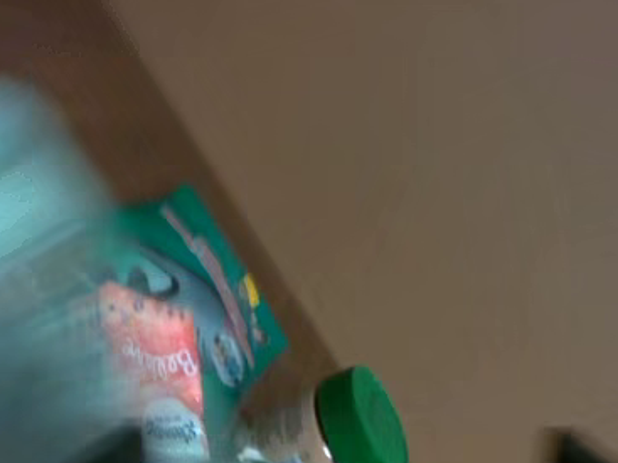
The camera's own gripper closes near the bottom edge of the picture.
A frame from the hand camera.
The left/right displacement of the green packet located at (165, 233) relative to the tool tip is 11 cm to the left.
Looking through the camera, the green packet located at (165, 233) is about 31 cm away.
